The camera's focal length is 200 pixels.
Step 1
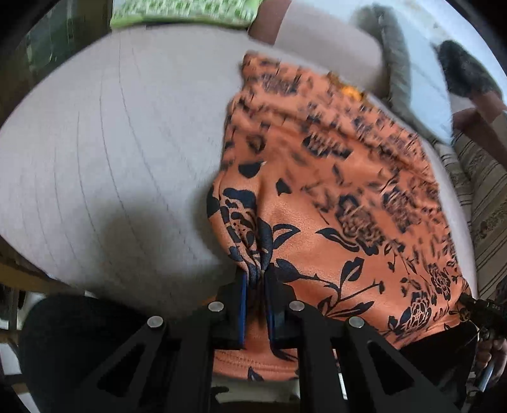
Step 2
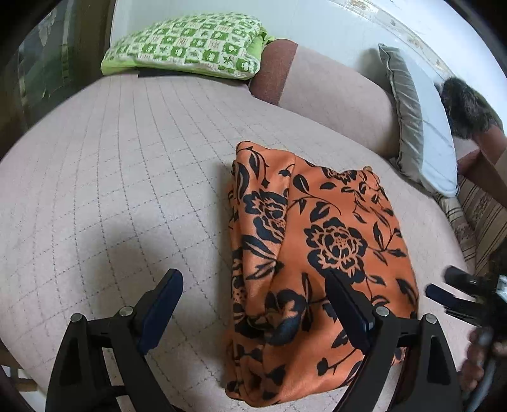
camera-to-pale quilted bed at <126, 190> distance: 19.9 cm
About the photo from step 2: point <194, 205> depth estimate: 21.3 cm
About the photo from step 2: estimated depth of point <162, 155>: 24.4 cm
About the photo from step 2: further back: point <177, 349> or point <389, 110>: point <389, 110>
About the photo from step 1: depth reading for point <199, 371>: 3.9 cm
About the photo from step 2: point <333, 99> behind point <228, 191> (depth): 21.3 cm
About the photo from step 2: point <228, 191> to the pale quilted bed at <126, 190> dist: 12.8 cm
